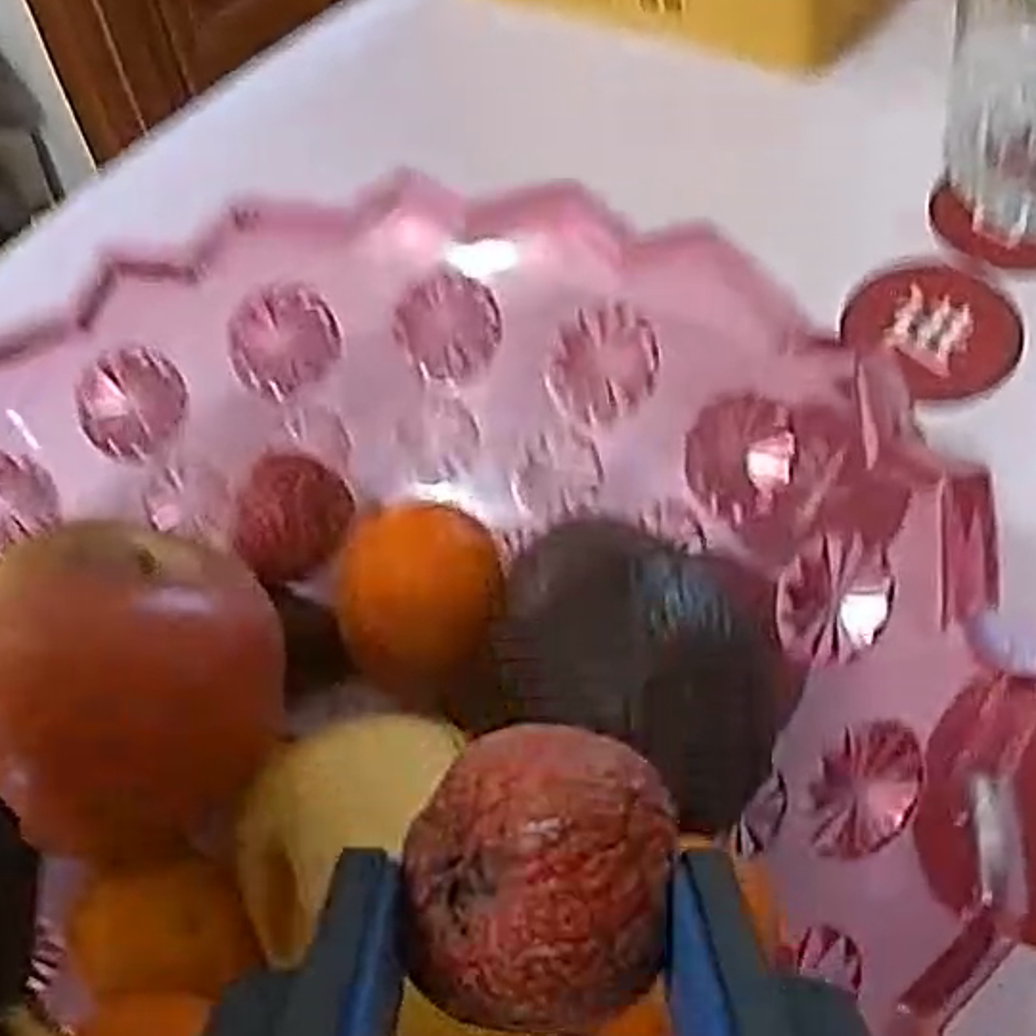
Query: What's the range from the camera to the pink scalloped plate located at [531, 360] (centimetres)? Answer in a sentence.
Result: The depth of the pink scalloped plate located at [531, 360] is 28.8 centimetres.
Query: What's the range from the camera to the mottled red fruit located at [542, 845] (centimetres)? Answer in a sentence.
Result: The depth of the mottled red fruit located at [542, 845] is 11.0 centimetres.
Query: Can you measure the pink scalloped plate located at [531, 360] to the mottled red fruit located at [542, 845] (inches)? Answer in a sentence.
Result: From the pink scalloped plate located at [531, 360] to the mottled red fruit located at [542, 845] it is 7.7 inches.
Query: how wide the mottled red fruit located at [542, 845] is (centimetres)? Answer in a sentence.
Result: The width of the mottled red fruit located at [542, 845] is 2.6 centimetres.
